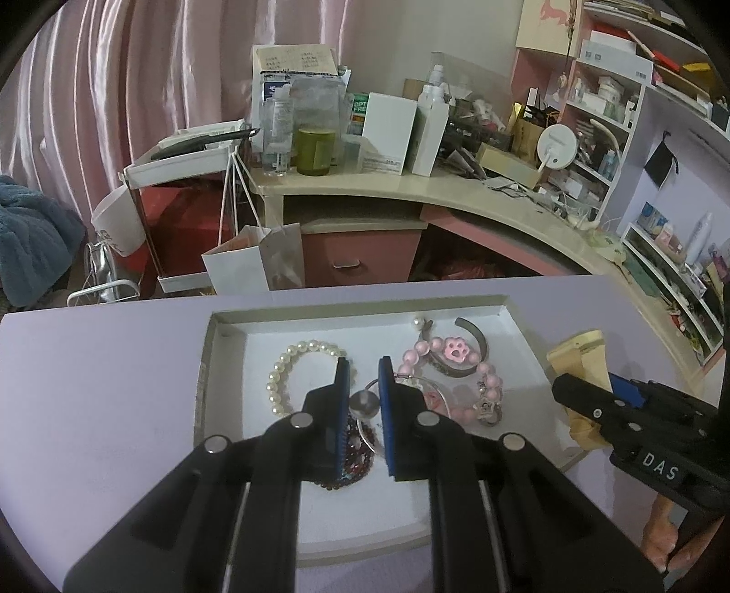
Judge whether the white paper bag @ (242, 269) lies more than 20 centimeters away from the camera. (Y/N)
Y
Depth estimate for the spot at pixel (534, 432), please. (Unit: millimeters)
192 millimeters
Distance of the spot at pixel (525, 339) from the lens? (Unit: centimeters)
25.6 centimeters
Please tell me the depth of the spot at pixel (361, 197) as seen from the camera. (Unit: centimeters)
65.7 centimeters
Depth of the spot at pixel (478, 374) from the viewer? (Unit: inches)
9.1 inches
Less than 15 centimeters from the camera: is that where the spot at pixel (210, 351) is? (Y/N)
N
